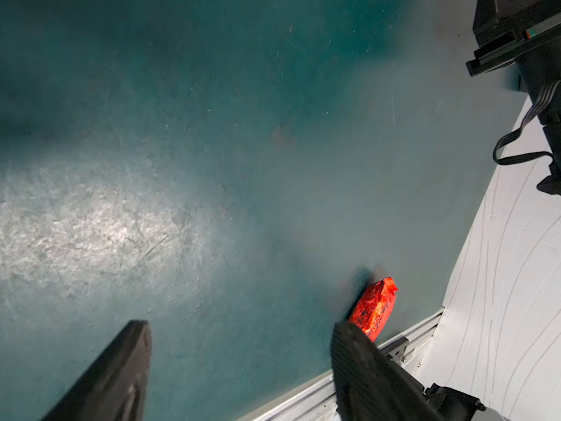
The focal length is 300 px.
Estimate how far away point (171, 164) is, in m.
0.165
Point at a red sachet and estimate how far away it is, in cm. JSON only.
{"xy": [372, 311], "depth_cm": 35.8}
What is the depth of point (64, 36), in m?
0.121
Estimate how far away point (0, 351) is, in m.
0.142
